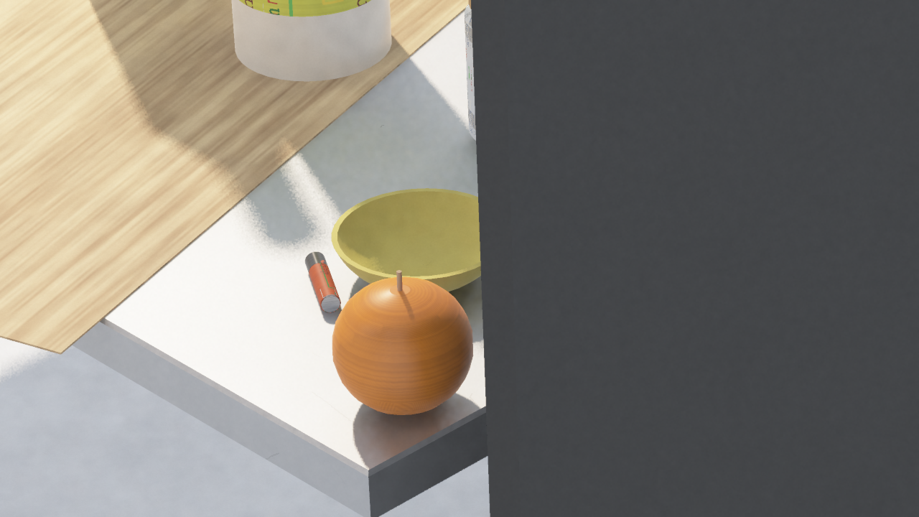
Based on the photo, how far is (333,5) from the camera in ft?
6.932

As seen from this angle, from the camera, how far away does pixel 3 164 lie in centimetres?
206.5

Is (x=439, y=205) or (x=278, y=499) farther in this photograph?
(x=278, y=499)

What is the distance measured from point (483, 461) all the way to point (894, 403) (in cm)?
104.7

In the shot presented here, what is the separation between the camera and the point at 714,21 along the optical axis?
5.504 ft

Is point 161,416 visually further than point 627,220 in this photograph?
Yes

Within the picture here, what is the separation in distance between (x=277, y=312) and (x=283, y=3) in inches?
9.73

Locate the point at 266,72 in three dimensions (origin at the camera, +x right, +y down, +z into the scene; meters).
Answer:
(-0.106, -0.102, 2.140)

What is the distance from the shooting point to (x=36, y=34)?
2.194 meters

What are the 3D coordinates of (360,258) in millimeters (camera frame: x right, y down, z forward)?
(-50, 0, 1955)

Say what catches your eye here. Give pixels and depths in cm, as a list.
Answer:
- battery [322, 282]: 193.2 cm

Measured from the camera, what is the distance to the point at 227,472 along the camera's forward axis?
9.535ft

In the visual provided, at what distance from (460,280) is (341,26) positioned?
256mm

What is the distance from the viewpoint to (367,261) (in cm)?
195.7

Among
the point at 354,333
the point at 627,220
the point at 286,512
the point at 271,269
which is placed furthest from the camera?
the point at 286,512

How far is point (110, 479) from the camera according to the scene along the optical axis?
9.528ft

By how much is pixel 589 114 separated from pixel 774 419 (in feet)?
0.790

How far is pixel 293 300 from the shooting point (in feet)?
6.358
